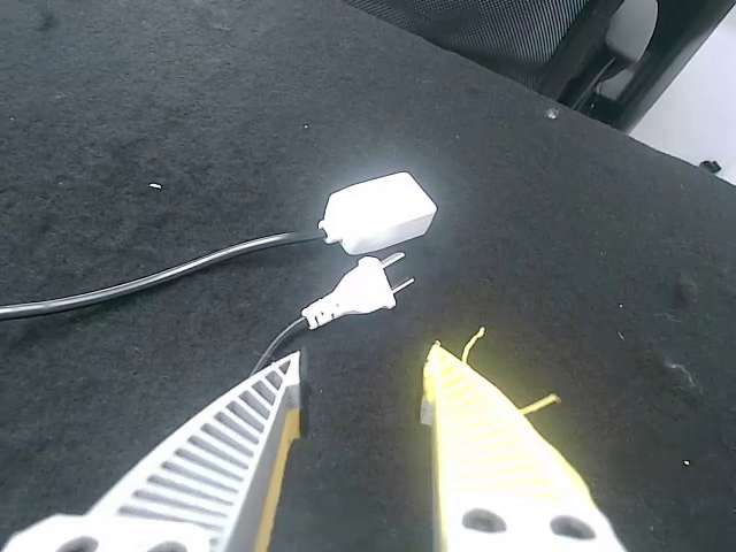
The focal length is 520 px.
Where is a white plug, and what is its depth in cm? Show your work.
Position in the image: (380, 213)
Edge pixels: (325, 231), (427, 197)
Apparent size = √((427 - 325)² + (231 - 197)²) = 108 px
Actual size ≈ 5.3 cm
Distance = focal length · actual size / apparent size = 520 · 5.3 / 108 = 25.5 cm
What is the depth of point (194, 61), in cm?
29.2
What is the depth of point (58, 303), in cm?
18.5
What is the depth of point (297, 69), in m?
0.314
